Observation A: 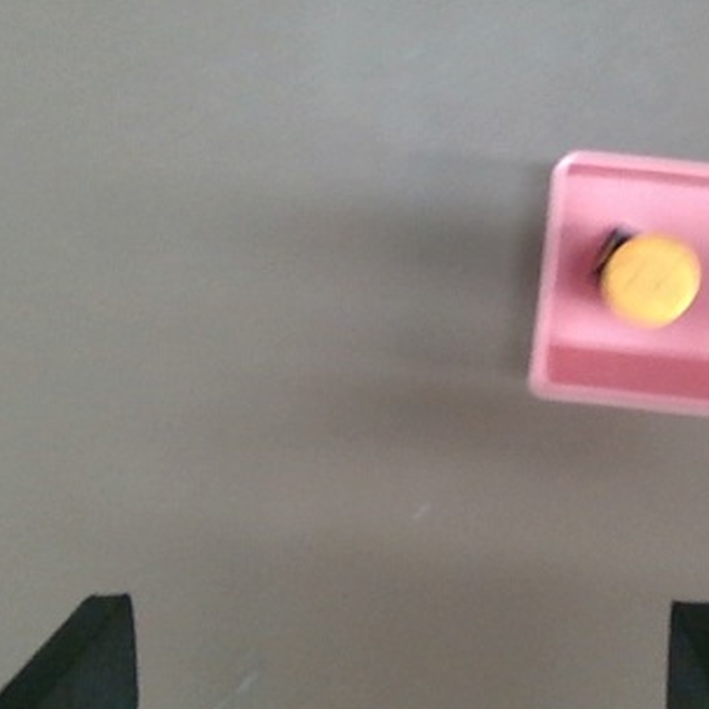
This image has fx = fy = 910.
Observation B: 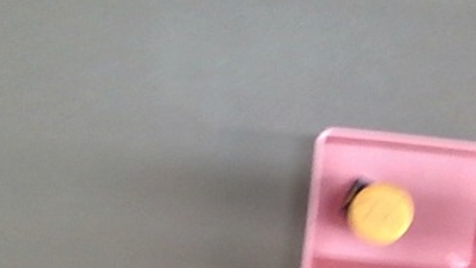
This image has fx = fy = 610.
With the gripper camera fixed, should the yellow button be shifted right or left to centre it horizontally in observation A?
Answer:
left
